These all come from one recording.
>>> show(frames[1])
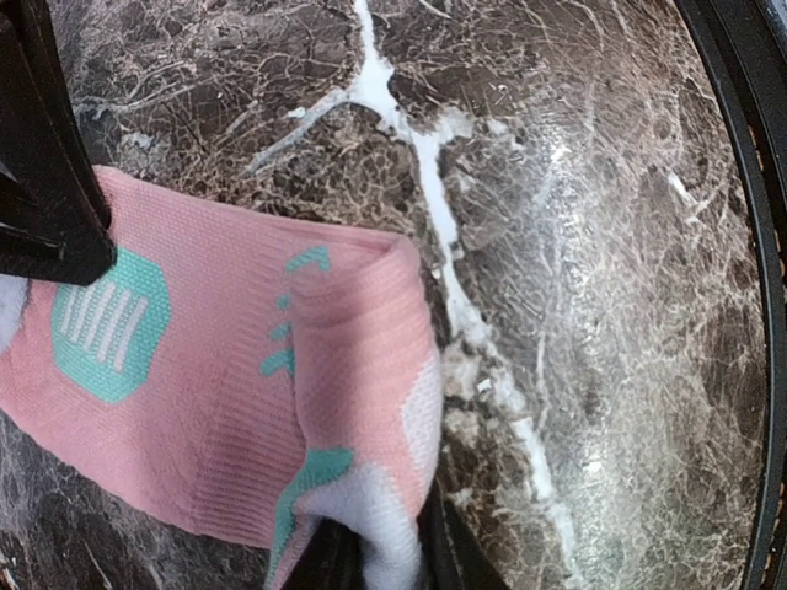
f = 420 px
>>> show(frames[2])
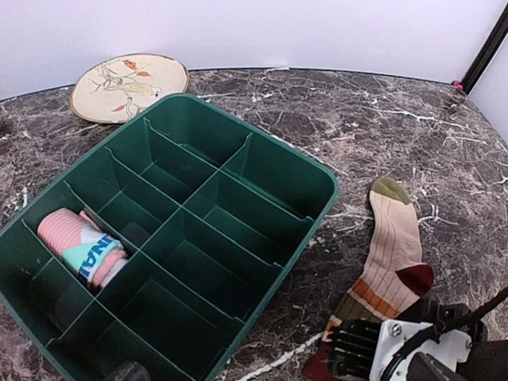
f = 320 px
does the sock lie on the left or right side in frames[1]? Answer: left
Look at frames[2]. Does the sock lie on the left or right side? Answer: right
